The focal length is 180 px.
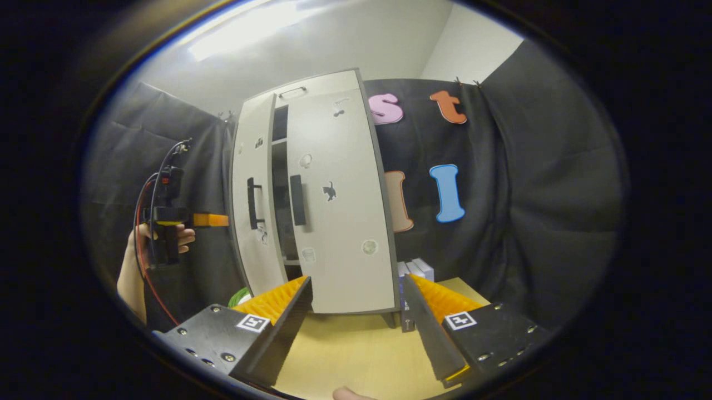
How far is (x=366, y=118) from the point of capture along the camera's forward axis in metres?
0.476

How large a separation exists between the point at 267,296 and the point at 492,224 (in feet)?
3.362

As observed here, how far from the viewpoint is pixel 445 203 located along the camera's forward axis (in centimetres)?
79.1

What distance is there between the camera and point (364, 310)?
0.447 m

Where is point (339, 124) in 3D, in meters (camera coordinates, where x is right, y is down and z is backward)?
(-0.053, -0.275, -0.484)

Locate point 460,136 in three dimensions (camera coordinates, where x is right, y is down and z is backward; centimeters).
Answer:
(54.3, -40.8, -75.8)

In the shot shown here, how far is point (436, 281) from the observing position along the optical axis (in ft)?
2.660

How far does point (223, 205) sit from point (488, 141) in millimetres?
1470

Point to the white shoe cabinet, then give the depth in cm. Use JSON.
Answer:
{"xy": [334, 89], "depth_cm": 51.1}

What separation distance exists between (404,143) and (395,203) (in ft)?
1.119

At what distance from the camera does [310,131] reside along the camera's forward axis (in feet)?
1.638

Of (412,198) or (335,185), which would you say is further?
(412,198)

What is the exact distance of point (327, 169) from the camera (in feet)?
1.572

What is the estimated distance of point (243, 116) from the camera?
0.544 meters

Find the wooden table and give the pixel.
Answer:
(345, 344)

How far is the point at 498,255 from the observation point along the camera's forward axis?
0.751m

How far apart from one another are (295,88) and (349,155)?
17.25 inches

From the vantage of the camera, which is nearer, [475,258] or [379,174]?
[379,174]

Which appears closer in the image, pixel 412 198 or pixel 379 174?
pixel 379 174
